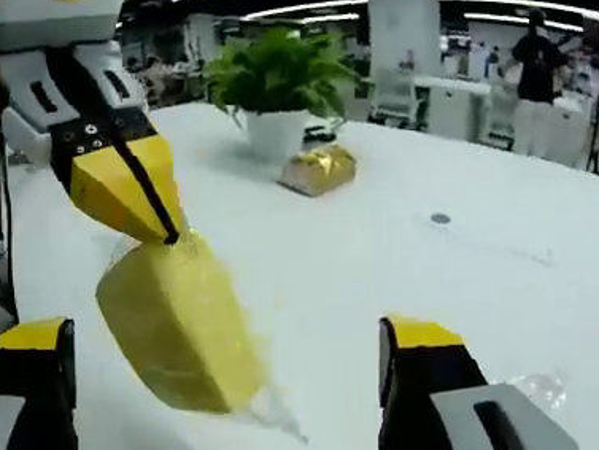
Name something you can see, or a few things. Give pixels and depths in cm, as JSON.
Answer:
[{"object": "bagged yellow silicone block", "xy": [177, 323], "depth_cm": 12.7}]

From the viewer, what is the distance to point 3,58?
10.2cm

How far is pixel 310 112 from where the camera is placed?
757mm

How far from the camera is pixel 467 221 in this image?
53.9 centimetres

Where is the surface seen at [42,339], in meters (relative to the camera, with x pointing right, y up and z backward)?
(-0.075, -0.039, -0.077)

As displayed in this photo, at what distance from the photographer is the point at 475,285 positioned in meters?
0.393

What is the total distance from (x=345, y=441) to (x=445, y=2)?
6.328 metres

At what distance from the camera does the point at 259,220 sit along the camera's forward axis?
56.2 cm

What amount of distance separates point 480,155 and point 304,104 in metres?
0.558

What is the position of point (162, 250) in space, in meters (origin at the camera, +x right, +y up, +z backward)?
(-0.055, -0.011, -0.129)

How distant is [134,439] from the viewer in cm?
21.1

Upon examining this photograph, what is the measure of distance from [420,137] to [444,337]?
1068 millimetres

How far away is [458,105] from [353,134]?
2.228 metres

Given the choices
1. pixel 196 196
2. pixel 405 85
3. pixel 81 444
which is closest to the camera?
pixel 81 444

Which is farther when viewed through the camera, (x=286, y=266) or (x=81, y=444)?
(x=286, y=266)

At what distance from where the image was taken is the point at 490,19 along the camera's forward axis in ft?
14.060

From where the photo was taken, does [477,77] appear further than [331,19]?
No

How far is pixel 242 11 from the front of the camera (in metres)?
4.968
